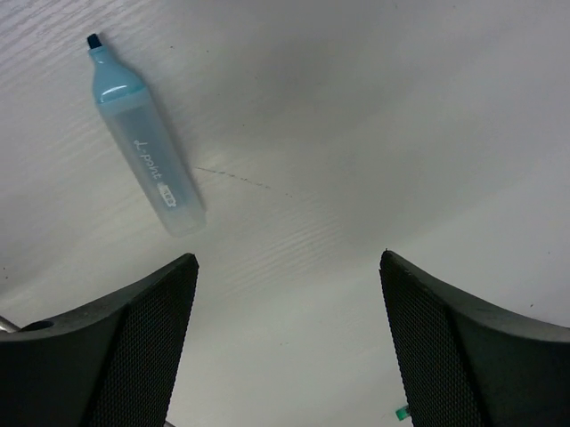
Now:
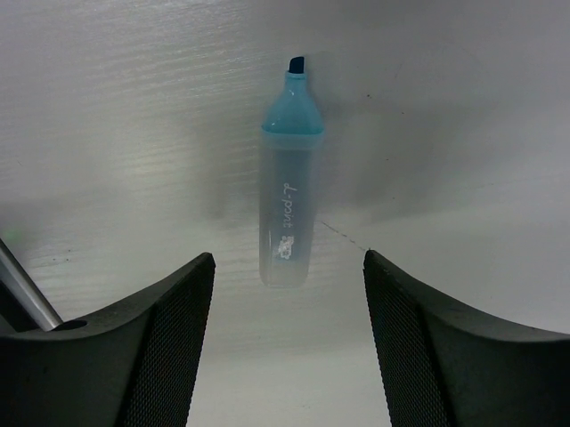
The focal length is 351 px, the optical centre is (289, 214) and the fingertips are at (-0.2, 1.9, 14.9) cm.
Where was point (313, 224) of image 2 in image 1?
[189, 171]
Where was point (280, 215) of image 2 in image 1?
[146, 170]
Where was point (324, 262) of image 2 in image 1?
[220, 201]
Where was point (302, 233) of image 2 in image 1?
[175, 179]
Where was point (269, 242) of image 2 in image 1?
[152, 196]
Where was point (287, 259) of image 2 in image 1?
[175, 206]
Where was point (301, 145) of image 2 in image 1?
[131, 104]
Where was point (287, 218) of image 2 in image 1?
[153, 170]
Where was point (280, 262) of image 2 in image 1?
[173, 212]
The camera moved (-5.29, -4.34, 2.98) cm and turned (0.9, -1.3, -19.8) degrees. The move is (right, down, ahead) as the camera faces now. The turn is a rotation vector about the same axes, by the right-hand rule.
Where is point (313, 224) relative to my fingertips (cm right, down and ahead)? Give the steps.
In image 1: (189, 171)
Lens distortion: small
Without the rotation = (189, 171) rotated by (-0.9, 1.3, 19.8) degrees = (217, 147)
Shift in x = 217 - 313 = -96 px
Pixels from centre = 217 - 289 = -72 px
Depth = (focal length * move right - pixels from centre * move ahead) / shift = (351 * (-5.29) - (-72) * 2.98) / (-96) = (-1856.79 - (-214.56)) / (-96) = -1642.23 / (-96) = 17.1 cm
Right of the camera = (x - centre x) * depth / focal length = (313 - 289) * 17.1 / 351 = 1.2 cm
Down from the camera = (y - centre y) * depth / focal length = (224 - 214) * 17.1 / 351 = 0.5 cm
From the fingertips = (right, down, depth) - fingertips = (1.2, 0.5, 17.1) - (-0.2, 1.9, 14.9) = (1.4, -1.4, 2.2) cm
Between the fingers? no
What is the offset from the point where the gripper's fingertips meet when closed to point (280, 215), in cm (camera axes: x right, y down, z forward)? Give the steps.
In image 1: (146, 170)
Lens distortion: small
Without the rotation = (146, 170) rotated by (-0.9, 1.3, 19.8) degrees = (178, 132)
Shift in x = 178 - 280 = -102 px
Pixels from centre = 178 - 289 = -111 px
Depth = (focal length * move right - pixels from centre * move ahead) / shift = (351 * (-5.29) - (-111) * 2.98) / (-102) = (-1856.79 - (-330.78)) / (-102) = -1526.01 / (-102) = 15.0 cm
Right of the camera = (x - centre x) * depth / focal length = (280 - 289) * 15.0 / 351 = -0.4 cm
Down from the camera = (y - centre y) * depth / focal length = (215 - 214) * 15.0 / 351 = 0.0 cm
From the fingertips = (right, down, depth) - fingertips = (-0.4, 0.0, 15.0) - (-0.2, 1.9, 14.9) = (-0.2, -1.9, 0.1) cm
Between the fingers? maybe
